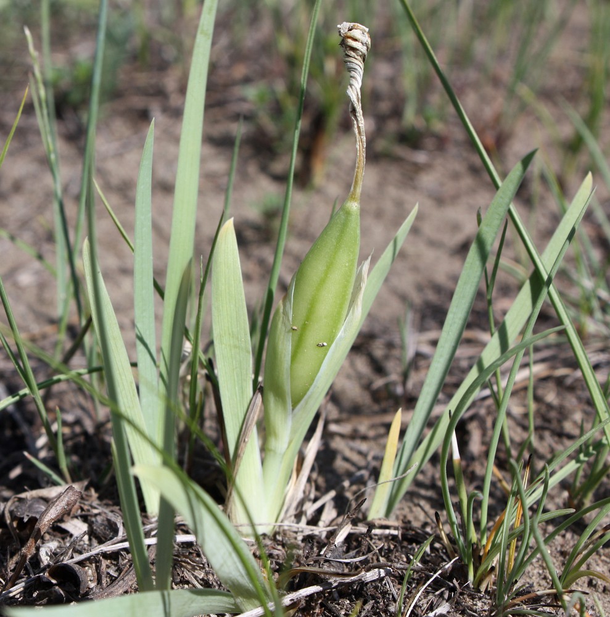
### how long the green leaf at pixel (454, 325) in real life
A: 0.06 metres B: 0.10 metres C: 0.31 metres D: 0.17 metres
B: 0.10 metres

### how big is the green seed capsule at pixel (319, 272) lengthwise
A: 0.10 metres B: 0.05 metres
A: 0.10 metres

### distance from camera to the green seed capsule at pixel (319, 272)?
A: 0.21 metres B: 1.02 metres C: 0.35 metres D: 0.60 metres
A: 0.21 metres

